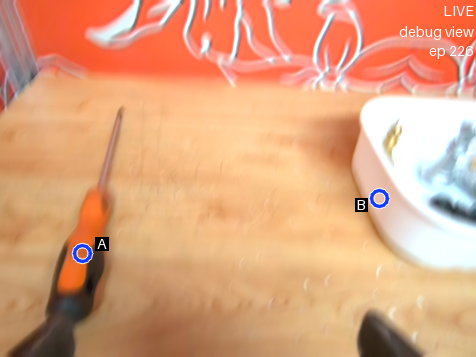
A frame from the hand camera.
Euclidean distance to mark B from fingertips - 21.5 cm
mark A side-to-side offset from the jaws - left by 9.5 cm
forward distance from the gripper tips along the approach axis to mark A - 9.8 cm
